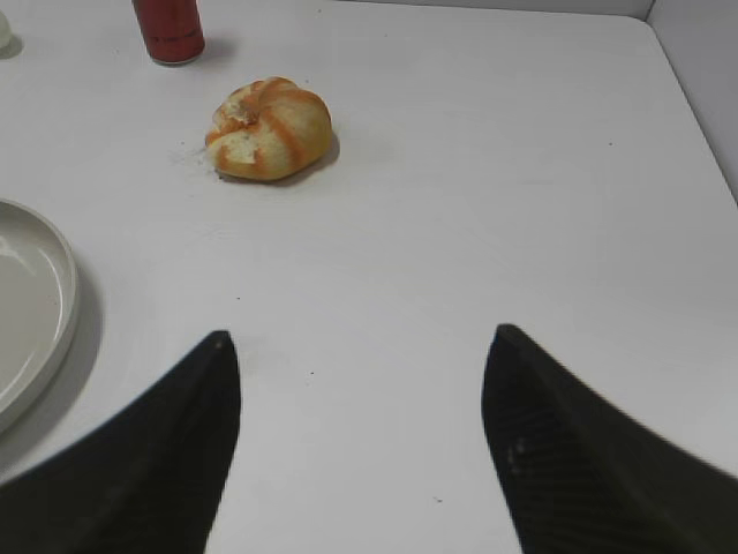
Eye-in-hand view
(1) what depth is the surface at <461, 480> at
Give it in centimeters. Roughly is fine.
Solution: about 31 cm
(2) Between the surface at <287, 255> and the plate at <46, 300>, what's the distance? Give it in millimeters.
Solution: about 160 mm
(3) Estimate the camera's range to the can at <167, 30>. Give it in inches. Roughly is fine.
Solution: about 21 in
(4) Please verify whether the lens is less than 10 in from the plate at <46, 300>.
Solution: no
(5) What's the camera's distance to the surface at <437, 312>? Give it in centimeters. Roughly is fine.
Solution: about 37 cm
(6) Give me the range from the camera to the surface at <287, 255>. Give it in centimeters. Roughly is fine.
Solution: about 40 cm
